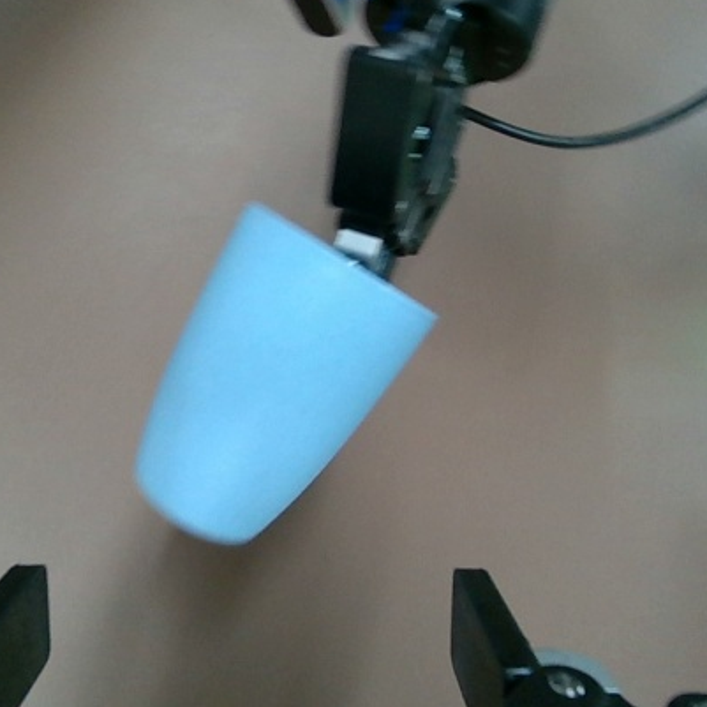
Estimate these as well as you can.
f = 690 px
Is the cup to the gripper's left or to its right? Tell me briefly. To bring the tool in line with the cup, nudge it right.
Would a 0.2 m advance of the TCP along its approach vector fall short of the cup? No.
